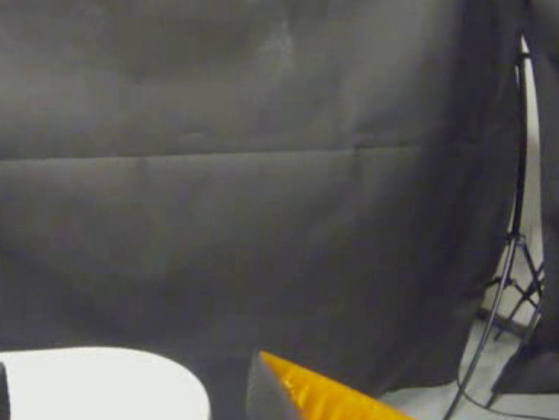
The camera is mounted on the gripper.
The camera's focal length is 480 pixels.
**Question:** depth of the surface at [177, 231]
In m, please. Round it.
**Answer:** 0.73 m.

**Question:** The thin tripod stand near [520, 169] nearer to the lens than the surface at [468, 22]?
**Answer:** Nope.

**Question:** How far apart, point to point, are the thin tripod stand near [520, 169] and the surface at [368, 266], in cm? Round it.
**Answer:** 45 cm.

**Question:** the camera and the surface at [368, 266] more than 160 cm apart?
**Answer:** Nope.

